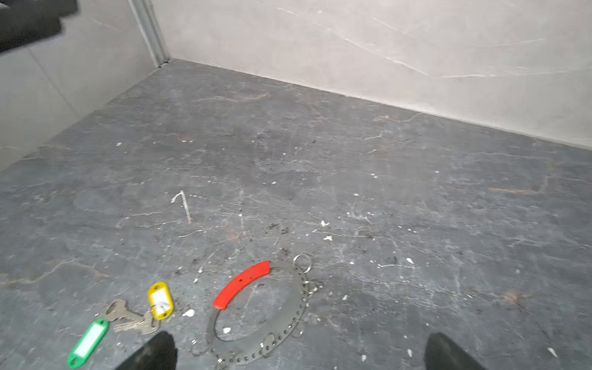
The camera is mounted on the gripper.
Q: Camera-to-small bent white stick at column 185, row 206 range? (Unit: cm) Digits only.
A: 41.4
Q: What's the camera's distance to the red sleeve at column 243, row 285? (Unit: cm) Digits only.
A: 32.7
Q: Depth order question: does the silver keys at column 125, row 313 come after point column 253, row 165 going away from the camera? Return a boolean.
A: False
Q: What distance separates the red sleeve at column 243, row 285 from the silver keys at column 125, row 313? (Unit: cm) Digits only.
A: 14.3
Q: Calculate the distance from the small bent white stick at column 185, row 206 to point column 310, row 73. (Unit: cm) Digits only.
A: 41.8
